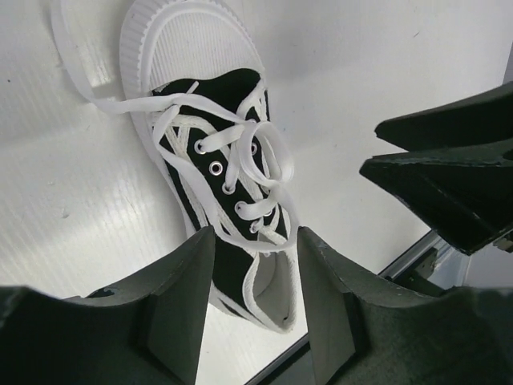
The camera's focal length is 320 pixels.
Q: What lateral direction in this image must the shoe seen at <193, 75> travel to become aligned with the gripper?
A: Right.
Q: Hey, how would you shift the black tongue seen at <227, 90> so it ends up where the shoe seen at <193, 75> is? Use the camera's left/right, up/down and forward/back.
A: Left 1.8 cm / up 0.3 cm / back 1.6 cm.
